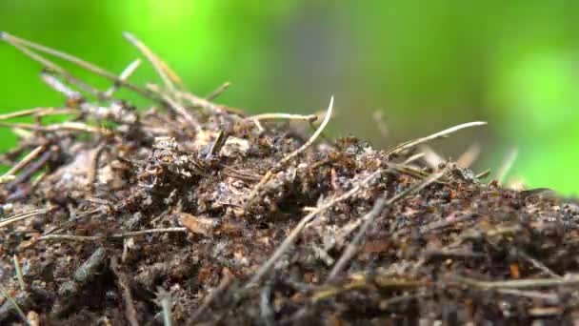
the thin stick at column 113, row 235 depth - 9.0 inches
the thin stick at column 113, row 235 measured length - 1.7 inches
